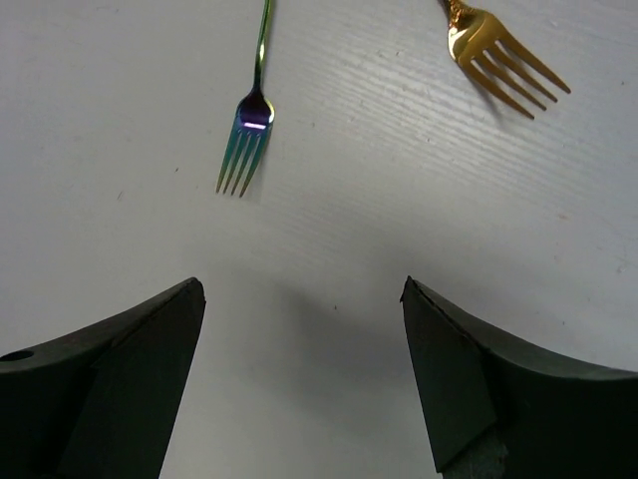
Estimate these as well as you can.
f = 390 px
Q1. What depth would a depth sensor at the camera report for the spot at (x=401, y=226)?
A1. Approximately 221 mm.

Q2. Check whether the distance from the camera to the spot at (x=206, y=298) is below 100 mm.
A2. No.

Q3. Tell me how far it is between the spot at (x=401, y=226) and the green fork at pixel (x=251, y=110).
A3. Approximately 109 mm.

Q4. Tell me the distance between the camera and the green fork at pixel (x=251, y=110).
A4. Approximately 227 mm.

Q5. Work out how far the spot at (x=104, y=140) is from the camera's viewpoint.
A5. Approximately 256 mm.

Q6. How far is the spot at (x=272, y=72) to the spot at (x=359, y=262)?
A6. Approximately 121 mm.

